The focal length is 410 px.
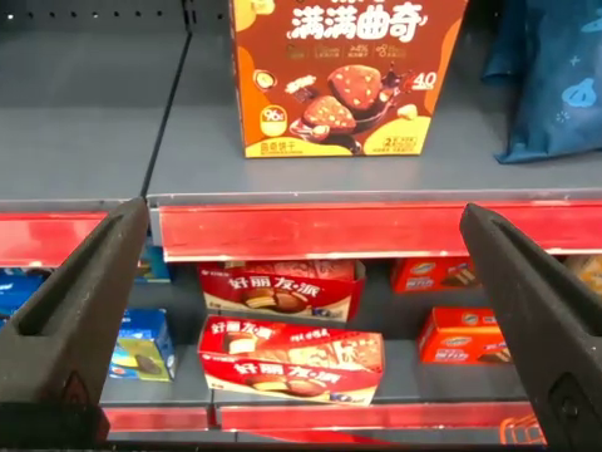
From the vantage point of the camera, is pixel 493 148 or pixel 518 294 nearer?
pixel 518 294

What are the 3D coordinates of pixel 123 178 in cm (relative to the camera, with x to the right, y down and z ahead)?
(-13.1, -3.5, 29.5)

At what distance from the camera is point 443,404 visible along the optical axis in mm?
584

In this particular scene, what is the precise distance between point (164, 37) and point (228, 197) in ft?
0.955

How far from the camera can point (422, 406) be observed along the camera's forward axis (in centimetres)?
58.4

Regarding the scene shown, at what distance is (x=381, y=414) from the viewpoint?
1.938 ft

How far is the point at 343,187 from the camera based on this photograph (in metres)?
0.291

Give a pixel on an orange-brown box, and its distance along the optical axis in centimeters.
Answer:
[345,75], 26.6 centimeters

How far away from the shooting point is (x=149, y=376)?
58.6 centimetres

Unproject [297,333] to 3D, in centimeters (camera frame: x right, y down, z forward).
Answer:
(-0.5, 14.0, 53.5)

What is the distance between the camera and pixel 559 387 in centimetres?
8.3

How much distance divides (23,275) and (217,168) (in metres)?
0.442

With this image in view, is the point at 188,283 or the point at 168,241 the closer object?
the point at 168,241

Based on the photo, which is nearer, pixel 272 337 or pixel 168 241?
pixel 168 241

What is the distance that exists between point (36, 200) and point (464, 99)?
1.185ft

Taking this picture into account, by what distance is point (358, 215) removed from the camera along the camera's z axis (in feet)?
0.943

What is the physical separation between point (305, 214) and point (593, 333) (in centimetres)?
21.1

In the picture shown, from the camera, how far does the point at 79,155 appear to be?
31.3cm
